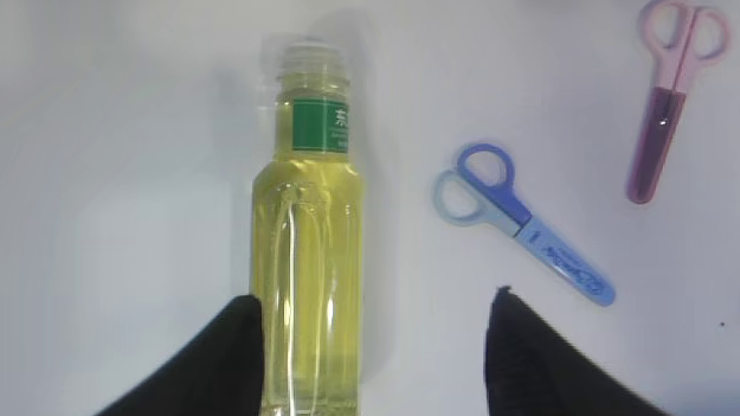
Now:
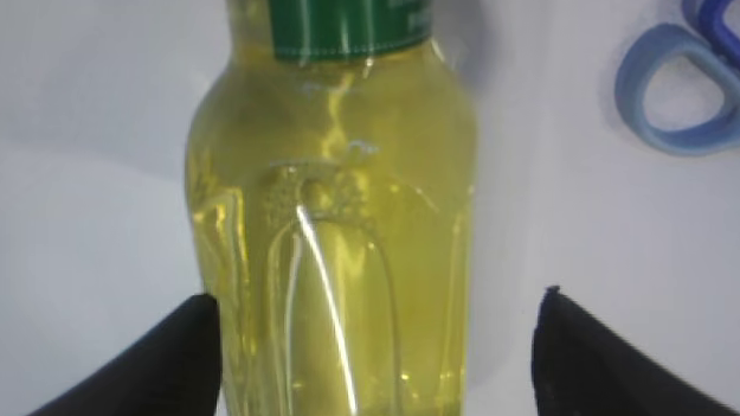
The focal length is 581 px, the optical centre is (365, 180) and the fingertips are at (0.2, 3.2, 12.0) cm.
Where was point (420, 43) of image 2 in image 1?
[342, 152]
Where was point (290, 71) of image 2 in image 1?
[296, 155]
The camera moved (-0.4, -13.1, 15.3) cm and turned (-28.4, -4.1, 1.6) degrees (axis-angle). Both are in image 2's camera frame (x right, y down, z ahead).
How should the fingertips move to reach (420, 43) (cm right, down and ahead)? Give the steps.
Same point in image 1: (342, 152)
Lens distortion: small
With the camera's turn undone = (342, 152) rotated by (28.4, 4.1, -1.6) degrees = (379, -171)
Disparity in y = -171 - 43 = -214 px
Pixels from centre = -171 - 180 = -351 px
Depth = (focal length * move down - pixels from centre * move ahead) / disparity = (581 * (-13.1) - (-351) * 15.3) / (-214) = (-7611.1 - (-5370.3)) / (-214) = -2240.8 / (-214) = 10.5 cm
Right of the camera = (x - centre x) * depth / focal length = (420 - 365) * 10.5 / 581 = 1.0 cm
Down from the camera = (y - centre y) * depth / focal length = (43 - 180) * 10.5 / 581 = -2.5 cm
Offset = (right, down, depth) - fingertips = (1.0, -2.5, 10.5) - (0.2, 3.2, 12.0) = (0.8, -5.7, -1.5) cm
Between the fingers? no
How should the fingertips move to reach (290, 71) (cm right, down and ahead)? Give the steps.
Same point in image 1: (296, 155)
Lens distortion: small
With the camera's turn undone = (296, 155) rotated by (28.4, 4.1, -1.6) degrees = (326, -164)
Disparity in y = -164 - 71 = -235 px
Pixels from centre = -164 - 180 = -344 px
Depth = (focal length * move down - pixels from centre * move ahead) / disparity = (581 * (-13.1) - (-344) * 15.3) / (-235) = (-7611.1 - (-5263.2)) / (-235) = -2347.9 / (-235) = 10.0 cm
Right of the camera = (x - centre x) * depth / focal length = (290 - 365) * 10.0 / 581 = -1.3 cm
Down from the camera = (y - centre y) * depth / focal length = (71 - 180) * 10.0 / 581 = -1.9 cm
Offset = (right, down, depth) - fingertips = (-1.3, -1.9, 10.0) - (0.2, 3.2, 12.0) = (-1.5, -5.1, -2.0) cm
Between the fingers? no
